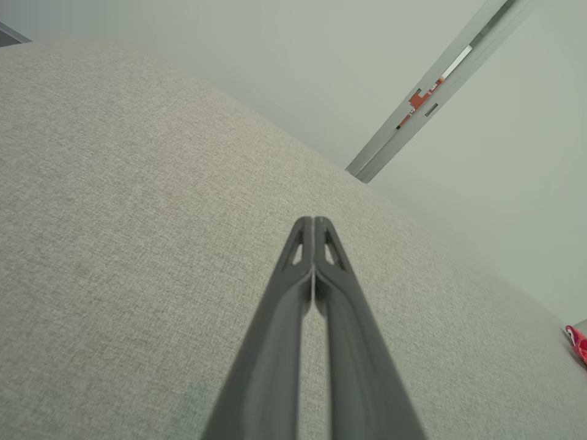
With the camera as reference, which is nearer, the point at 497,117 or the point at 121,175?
the point at 121,175

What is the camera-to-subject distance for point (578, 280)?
873 mm

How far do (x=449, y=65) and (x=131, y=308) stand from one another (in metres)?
0.71

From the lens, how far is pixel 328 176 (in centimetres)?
40.5

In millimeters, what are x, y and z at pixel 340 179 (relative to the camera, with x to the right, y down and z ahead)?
(68, -58, 421)

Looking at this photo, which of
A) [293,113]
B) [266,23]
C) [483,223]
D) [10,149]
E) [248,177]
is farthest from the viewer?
[483,223]

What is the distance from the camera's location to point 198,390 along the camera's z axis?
6.64 inches

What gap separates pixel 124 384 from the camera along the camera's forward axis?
0.507 ft

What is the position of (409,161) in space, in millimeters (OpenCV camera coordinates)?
(296, -150, 740)

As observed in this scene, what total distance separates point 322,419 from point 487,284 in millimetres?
396

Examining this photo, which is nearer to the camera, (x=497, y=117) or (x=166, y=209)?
(x=166, y=209)

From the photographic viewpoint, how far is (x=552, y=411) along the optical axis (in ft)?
1.07

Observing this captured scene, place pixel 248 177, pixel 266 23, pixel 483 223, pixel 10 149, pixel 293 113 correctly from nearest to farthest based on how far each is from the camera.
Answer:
pixel 10 149, pixel 248 177, pixel 266 23, pixel 293 113, pixel 483 223

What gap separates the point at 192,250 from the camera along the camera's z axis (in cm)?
21.8

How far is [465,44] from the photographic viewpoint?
57.4 cm

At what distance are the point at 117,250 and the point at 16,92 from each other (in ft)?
0.57

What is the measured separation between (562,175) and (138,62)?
3.031ft

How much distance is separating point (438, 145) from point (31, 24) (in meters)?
1.02

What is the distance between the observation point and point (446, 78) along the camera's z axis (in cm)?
61.9

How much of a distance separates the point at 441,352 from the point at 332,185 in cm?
22.4

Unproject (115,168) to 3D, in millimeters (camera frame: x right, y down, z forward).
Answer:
(-137, -39, 230)

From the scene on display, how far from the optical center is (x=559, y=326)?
551 millimetres

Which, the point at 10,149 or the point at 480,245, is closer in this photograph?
the point at 10,149
